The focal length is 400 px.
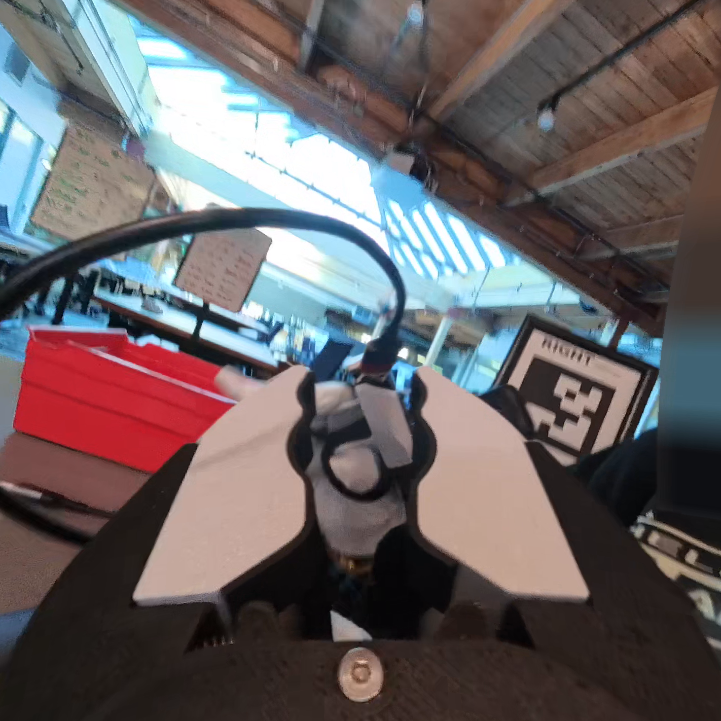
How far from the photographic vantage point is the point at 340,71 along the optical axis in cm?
409.6

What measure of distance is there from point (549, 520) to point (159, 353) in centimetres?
59.3

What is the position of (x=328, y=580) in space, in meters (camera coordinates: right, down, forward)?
(-0.026, 0.181, 0.304)

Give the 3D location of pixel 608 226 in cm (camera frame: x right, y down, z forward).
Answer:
(283.5, -148.0, 470.0)

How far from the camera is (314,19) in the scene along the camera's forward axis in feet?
10.809

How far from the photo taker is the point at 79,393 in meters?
0.377

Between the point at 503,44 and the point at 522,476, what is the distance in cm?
359.3

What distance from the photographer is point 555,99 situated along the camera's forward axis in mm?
3277

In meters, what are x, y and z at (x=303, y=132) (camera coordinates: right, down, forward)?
(-0.657, -2.571, 4.915)

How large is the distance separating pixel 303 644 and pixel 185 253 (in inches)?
59.15

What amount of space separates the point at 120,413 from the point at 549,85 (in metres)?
3.987

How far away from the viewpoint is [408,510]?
0.245 ft

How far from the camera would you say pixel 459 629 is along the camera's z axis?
0.173ft

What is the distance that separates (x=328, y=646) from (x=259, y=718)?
0.035 ft

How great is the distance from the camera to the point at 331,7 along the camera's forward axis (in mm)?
3522

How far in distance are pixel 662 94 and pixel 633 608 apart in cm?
402.6

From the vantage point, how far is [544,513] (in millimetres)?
72

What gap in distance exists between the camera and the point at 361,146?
4.269 meters
